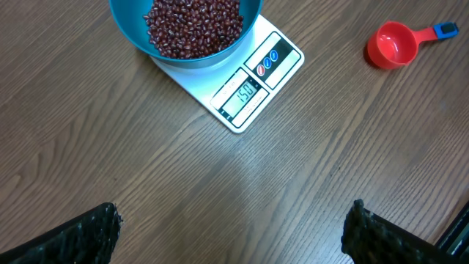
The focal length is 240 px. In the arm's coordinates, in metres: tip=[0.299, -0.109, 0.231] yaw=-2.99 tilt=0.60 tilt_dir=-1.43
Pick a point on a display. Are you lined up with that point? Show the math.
Display: at (243, 94)
Where the gripper would land if lowered straight down: (232, 182)
Error right in the picture ≈ 0.013 m
Error up in the picture ≈ 0.119 m
Picture right, in the arm's axes = (cos(yaw), sin(yaw)) = (cos(-2.99), sin(-2.99)) = (-0.989, -0.151)
Picture up, in the arm's axes = (-sin(yaw), cos(yaw)) = (0.151, -0.989)
Move = error right · picture right + error up · picture up = 0.013 · (-0.989, -0.151) + 0.119 · (0.151, -0.989) = (0.005, -0.120) m
Goal = tip + move = (0.299, -0.109) + (0.005, -0.120) = (0.304, -0.229) m
Length of the move = √(0.005² + (-0.120)²) = 0.120 m
Lined up (within 0.02 m)? 0.120 ≥ 0.02, so no
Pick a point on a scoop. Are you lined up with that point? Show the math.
Scoop: at (394, 41)
Where the gripper would land if lowered straight down: (232, 182)
Error right in the picture ≈ 0.237 m
Error up in the picture ≈ 0.210 m
Picture right, in the arm's axes = (cos(yaw), sin(yaw)) = (cos(-2.99), sin(-2.99)) = (-0.989, -0.151)
Picture up, in the arm's axes = (-sin(yaw), cos(yaw)) = (0.151, -0.989)
Move = error right · picture right + error up · picture up = 0.237 · (-0.989, -0.151) + 0.210 · (0.151, -0.989) = (-0.203, -0.243) m
Goal = tip + move = (0.299, -0.109) + (-0.203, -0.243) = (0.096, -0.352) m
Length of the move = √((-0.203)² + (-0.243)²) = 0.317 m
Lined up (within 0.02 m)? 0.317 ≥ 0.02, so no
